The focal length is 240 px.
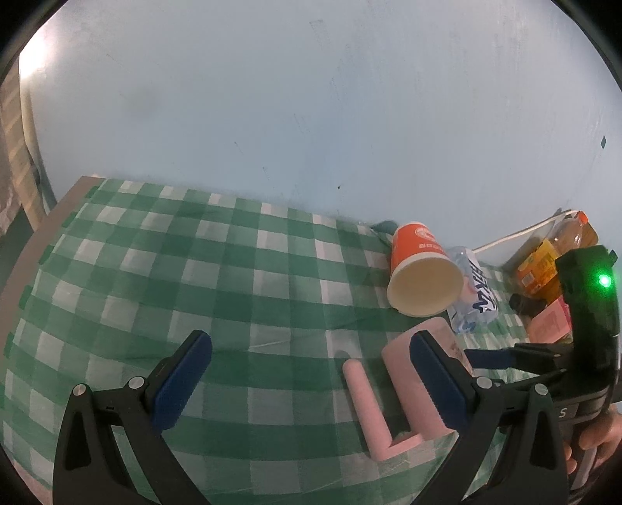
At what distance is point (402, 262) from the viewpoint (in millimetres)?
238

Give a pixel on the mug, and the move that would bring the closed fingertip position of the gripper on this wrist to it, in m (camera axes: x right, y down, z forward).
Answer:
(400, 388), offset (0.078, 0.074, 0.042)

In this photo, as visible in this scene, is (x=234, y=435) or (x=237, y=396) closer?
(x=234, y=435)

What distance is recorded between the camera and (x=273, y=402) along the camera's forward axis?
6.36 inches

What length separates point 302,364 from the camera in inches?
7.50

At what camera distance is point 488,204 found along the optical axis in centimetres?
32.0

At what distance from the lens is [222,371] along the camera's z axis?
165mm

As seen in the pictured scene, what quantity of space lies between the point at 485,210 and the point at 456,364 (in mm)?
381

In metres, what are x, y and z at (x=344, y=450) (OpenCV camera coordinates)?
(0.029, 0.154, 0.147)

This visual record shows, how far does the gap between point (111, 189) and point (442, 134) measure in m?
0.450

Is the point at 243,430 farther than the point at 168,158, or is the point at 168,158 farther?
the point at 168,158

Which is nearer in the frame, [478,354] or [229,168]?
[478,354]

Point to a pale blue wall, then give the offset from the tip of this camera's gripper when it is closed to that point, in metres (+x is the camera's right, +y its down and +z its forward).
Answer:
(311, 97), offset (0.002, -0.212, 0.085)

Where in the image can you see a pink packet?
(549,323)

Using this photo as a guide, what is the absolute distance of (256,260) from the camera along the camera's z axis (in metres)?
0.248

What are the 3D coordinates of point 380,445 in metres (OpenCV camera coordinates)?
(0.055, 0.144, 0.139)

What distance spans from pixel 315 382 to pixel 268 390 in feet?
0.132

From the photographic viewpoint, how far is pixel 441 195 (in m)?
0.314

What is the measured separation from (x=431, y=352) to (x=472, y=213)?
0.361 metres

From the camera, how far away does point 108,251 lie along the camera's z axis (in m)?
0.185
